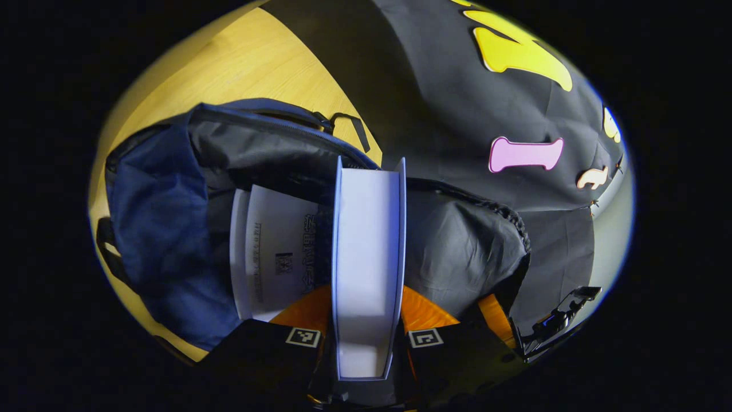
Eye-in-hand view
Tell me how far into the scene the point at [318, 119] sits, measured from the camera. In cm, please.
26.6 centimeters.

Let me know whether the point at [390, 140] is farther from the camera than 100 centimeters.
No.

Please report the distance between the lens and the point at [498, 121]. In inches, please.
11.7 inches.

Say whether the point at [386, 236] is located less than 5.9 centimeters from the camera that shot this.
No.

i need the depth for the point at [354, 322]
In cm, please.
9.3 centimeters.

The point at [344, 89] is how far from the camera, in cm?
35.2 centimeters.

